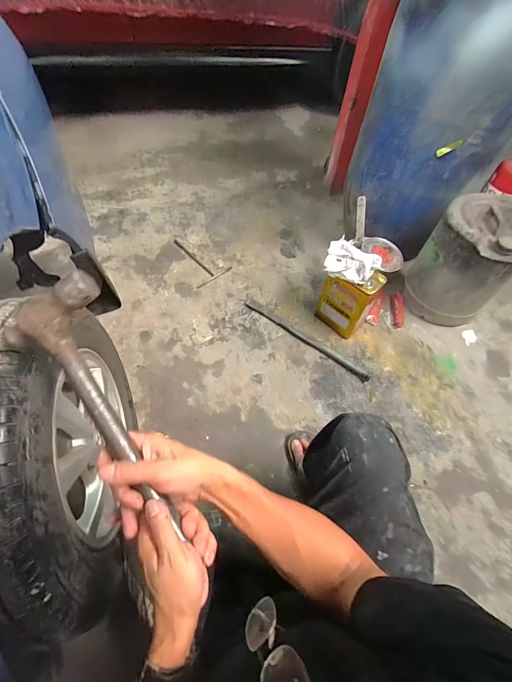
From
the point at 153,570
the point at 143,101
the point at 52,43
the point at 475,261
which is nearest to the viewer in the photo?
the point at 153,570

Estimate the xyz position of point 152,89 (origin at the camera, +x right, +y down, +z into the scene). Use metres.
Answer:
(-0.694, -1.691, 2.099)

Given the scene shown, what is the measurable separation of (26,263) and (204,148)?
1682mm

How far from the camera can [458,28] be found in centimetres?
72.8

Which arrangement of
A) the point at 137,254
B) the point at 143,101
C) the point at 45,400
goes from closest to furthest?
the point at 45,400
the point at 137,254
the point at 143,101

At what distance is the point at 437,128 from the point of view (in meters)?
0.904

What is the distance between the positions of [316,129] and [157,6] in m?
1.071

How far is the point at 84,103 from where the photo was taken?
2050 millimetres

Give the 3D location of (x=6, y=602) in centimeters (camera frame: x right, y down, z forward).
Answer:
(-28.9, 30.3, 36.3)

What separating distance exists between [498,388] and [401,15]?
1.172 meters

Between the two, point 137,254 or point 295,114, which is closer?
point 137,254

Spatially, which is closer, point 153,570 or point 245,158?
point 153,570

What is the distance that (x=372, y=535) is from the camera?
44.7 cm

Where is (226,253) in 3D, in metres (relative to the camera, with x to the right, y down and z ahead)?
(-0.140, -0.412, 1.473)

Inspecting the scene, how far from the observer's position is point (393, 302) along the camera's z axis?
132.2 cm

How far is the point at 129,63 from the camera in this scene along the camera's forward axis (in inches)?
73.66

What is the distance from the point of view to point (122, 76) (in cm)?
198.9

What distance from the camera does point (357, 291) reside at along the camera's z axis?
1053mm

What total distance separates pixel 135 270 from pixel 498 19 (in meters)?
1.356

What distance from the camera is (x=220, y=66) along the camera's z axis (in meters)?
1.967

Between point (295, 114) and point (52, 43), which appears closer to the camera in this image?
point (52, 43)

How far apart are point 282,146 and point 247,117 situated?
0.442 metres

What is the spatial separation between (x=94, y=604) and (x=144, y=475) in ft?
1.062
